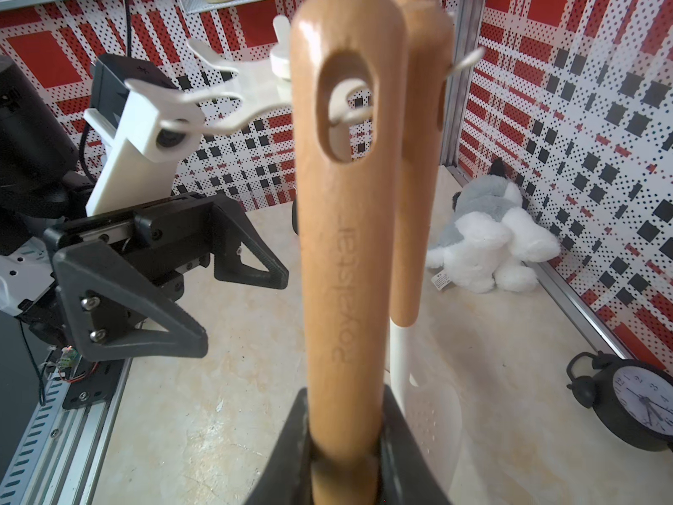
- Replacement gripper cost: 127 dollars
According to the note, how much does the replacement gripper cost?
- 127 dollars
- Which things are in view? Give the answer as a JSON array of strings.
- ["wooden handle marked Royalstar", "second wooden-handled utensil", "white rack", "black robotic gripper", "grey and white plush toy", "black alarm clock", "pale tabletop", "red, white and black patterned backdrop"]
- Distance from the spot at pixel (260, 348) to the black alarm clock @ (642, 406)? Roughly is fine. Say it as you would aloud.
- five hundred ten millimetres
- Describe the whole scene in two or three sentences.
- A gripper holds a utensil with a light wooden handle marked "Royalstar" upright in front of the camera, with a similar wooden-handled utensil with a white lower part hanging behind it from a white rack. To the left is another black robotic gripper, and on the pale tabletop to the right are a grey and white plush toy and a black alarm clock. The background is covered in a red, white and black patterned material.
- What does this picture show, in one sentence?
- It shows a robot's gripper holding a wooden-handled utensil close to the camera over a pale table, with a second utensil hanging on a white rack, a plush toy, an alarm clock and another gripper nearby.
